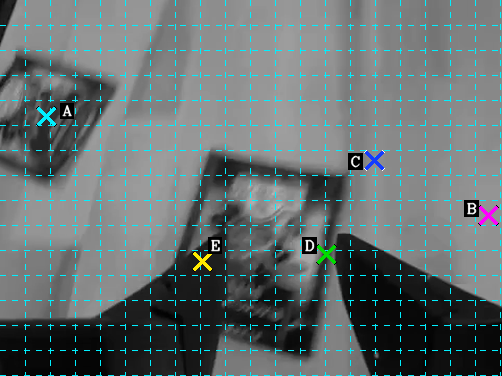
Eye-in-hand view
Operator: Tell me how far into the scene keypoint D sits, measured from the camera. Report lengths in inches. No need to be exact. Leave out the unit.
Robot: 6
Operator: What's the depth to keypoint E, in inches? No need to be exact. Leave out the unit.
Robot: 3
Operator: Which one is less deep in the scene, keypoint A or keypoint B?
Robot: keypoint B
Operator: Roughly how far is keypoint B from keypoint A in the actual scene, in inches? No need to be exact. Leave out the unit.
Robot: 9
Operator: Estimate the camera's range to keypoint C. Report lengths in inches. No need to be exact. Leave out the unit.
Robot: 6
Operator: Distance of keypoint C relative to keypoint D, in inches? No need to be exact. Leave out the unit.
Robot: 2
